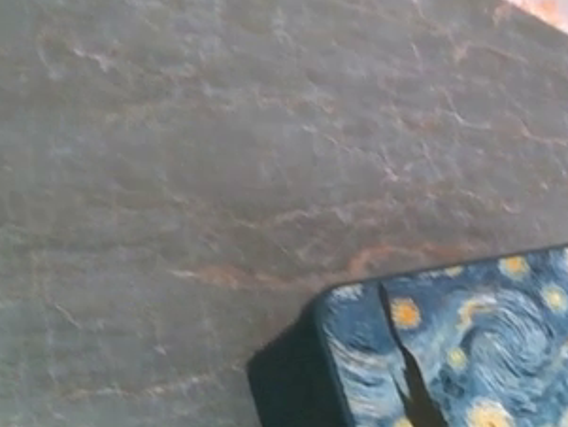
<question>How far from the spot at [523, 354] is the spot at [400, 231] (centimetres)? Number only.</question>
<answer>12</answer>
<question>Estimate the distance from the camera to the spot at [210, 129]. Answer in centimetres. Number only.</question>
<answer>39</answer>
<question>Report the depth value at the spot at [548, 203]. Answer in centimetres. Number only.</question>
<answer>47</answer>
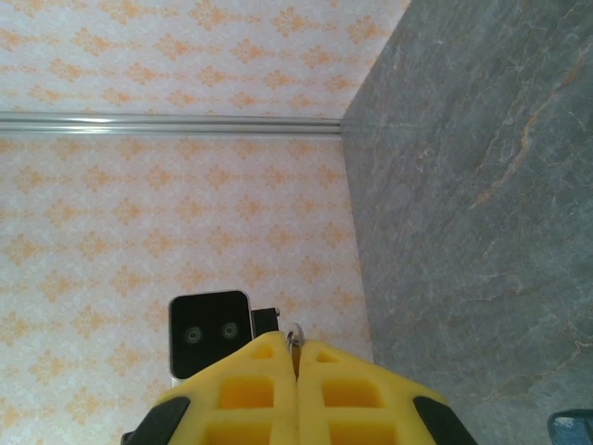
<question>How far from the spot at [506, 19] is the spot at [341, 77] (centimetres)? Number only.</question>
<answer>39</answer>
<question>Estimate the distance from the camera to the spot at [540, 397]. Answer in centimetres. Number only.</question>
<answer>33</answer>
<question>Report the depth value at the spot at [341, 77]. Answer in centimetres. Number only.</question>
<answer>71</answer>
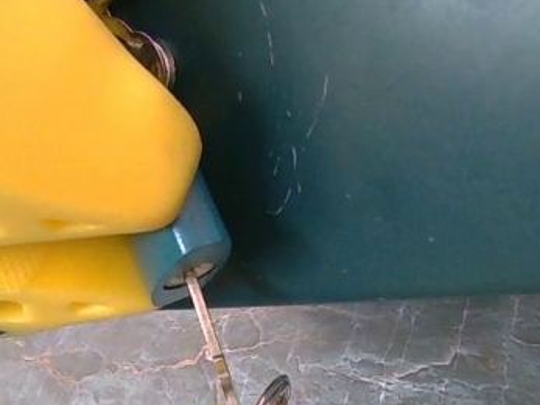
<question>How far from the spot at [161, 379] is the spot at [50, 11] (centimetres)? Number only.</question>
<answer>20</answer>
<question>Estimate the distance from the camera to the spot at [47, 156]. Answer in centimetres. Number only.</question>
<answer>7</answer>
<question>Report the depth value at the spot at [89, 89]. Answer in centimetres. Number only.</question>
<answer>7</answer>
